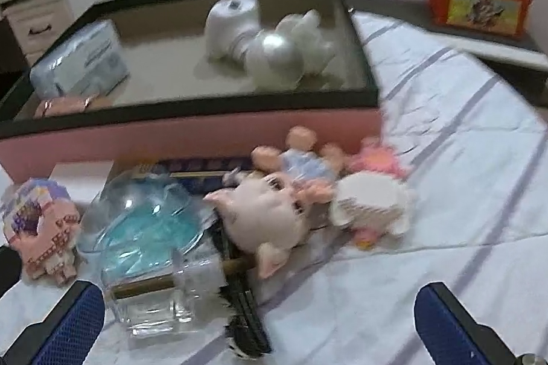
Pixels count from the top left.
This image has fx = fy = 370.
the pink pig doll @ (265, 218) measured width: 4 cm
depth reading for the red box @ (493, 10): 92 cm
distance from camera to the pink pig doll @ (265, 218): 16 cm
